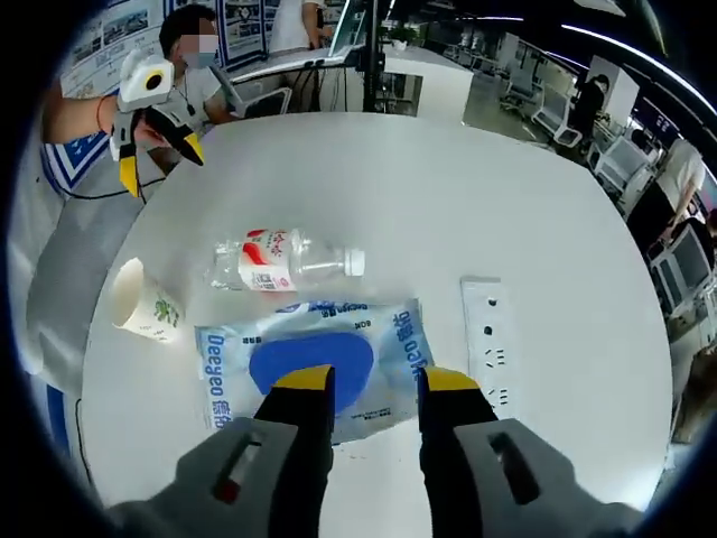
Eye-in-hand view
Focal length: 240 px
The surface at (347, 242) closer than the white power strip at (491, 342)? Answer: No.
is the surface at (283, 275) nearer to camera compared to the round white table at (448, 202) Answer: Yes.
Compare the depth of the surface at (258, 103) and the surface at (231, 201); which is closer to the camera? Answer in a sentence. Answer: I'd say the surface at (231, 201).
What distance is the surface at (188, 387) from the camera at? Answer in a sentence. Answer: It's about 6.3 in away.
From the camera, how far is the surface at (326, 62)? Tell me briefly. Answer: Approximately 13.8 in.
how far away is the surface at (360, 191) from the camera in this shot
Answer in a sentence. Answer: I'd estimate 12.7 in.
